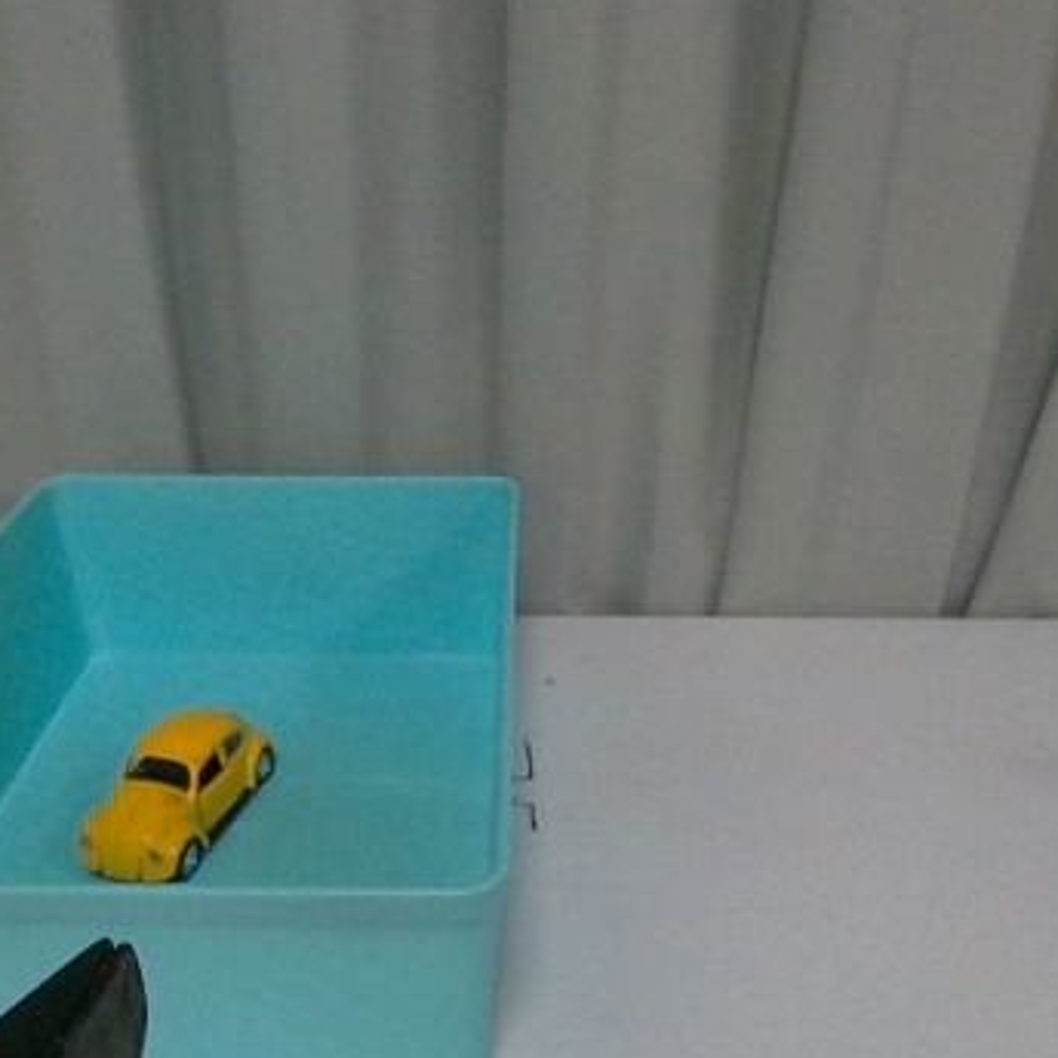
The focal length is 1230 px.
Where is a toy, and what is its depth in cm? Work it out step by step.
Pixel: (195, 764)
Opposite edges: (126, 762), (218, 834)
Size in pixels = √((218 - 126)² + (834 - 762)²) = 117 px
Actual size ≈ 4.8 cm
Distance from the camera = focal length · actual size / size in pixels = 1230 · 4.8 / 117 = 50.5 cm
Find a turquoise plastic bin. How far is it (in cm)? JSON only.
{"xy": [26, 702], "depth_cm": 57.0}
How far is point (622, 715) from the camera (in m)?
0.634
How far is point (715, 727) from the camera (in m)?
0.624
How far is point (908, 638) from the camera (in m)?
0.711
